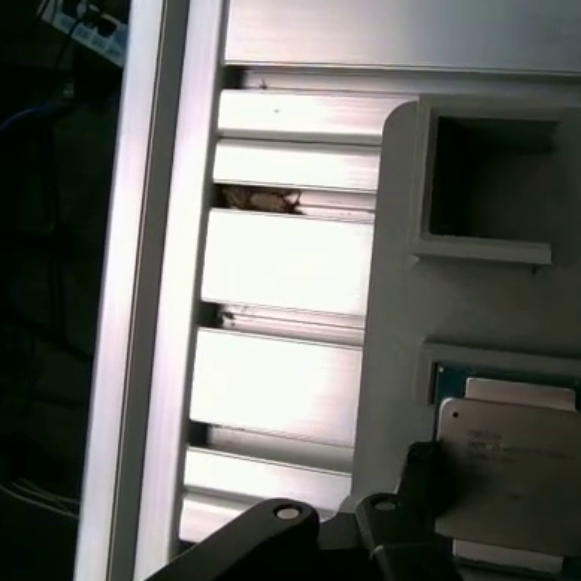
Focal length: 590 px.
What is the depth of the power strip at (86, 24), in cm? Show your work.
Actual size ≈ 6.2 cm
Endpoints: (78, 40), (97, 7)
Size in pixels = √((97 - 78)² + (40 - 7)²) = 38 px
Depth = focal length × actual size / size in pixels = 590 × 6.2 / 38 = 96.3 cm
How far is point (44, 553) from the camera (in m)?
0.984
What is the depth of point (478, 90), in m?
0.178
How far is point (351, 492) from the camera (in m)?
0.170
